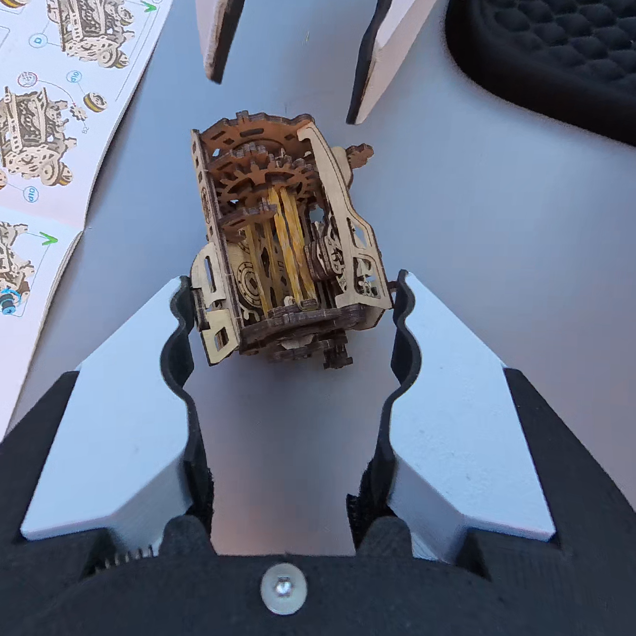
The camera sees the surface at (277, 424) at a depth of 0.19 m.
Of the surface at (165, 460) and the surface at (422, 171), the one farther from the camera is the surface at (422, 171).
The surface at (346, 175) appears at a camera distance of 0.16 m.
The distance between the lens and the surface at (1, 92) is 0.20 m.
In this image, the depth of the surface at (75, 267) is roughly 0.19 m.
